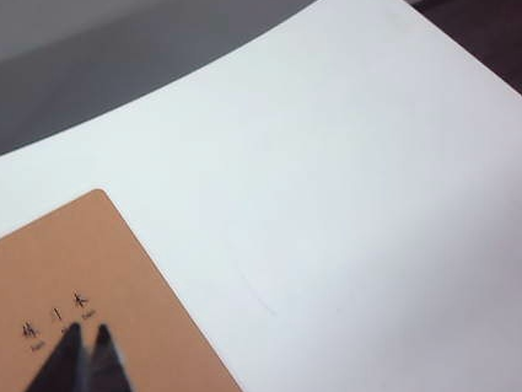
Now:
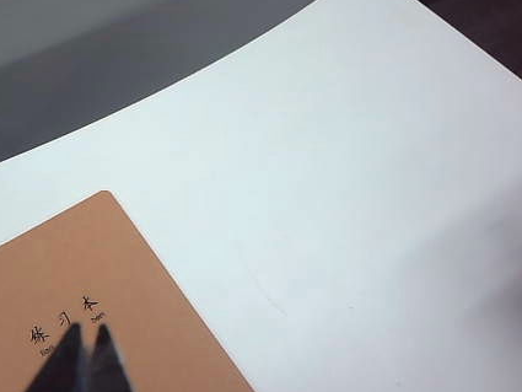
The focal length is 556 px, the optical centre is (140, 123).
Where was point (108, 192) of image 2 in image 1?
[101, 190]
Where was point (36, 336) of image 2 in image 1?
[27, 332]
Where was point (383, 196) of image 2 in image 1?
[374, 199]
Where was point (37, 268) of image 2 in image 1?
[29, 265]
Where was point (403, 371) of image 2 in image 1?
[389, 373]
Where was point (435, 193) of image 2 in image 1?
[425, 198]
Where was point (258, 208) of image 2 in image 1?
[250, 209]
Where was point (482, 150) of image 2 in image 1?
[472, 156]
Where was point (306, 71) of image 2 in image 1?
[300, 75]
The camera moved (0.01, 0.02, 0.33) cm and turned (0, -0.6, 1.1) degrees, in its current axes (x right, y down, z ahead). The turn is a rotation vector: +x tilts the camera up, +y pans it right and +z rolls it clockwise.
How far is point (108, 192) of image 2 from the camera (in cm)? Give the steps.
Match in image 1: (101, 190)
Lens distortion: small
With the camera's turn undone = (101, 190) rotated by (0, 0.6, -1.1) degrees = (108, 191)
Shift in y = 191 - 192 = -1 px, too small to triangulate
Depth by eye ≈ 49.9 cm
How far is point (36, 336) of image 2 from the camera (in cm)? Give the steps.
Match in image 1: (27, 332)
Lens distortion: small
With the camera's turn undone = (27, 332) rotated by (0, 0.6, -1.1) degrees = (37, 334)
Shift in y = 334 - 336 = -2 px, too small to triangulate
Depth by eye ≈ 42.1 cm
